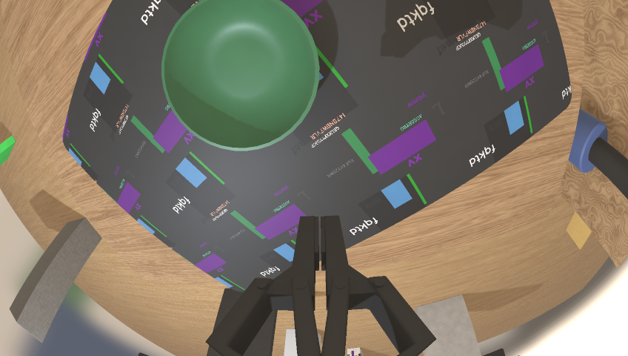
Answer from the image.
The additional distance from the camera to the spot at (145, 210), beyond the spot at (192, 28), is 5.6 inches.
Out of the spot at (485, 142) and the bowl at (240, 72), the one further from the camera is the spot at (485, 142).
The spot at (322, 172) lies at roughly 9.9 inches from the camera.
